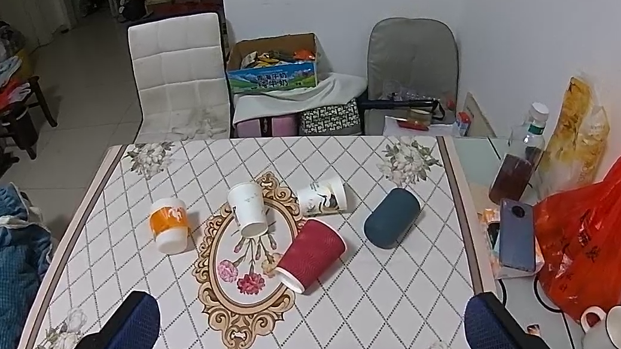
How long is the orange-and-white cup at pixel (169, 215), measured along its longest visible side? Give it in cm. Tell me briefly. I'd put the orange-and-white cup at pixel (169, 215) at 10.9 cm.
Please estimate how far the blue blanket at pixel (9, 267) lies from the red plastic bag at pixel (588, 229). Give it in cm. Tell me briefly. It comes to 151.5 cm.
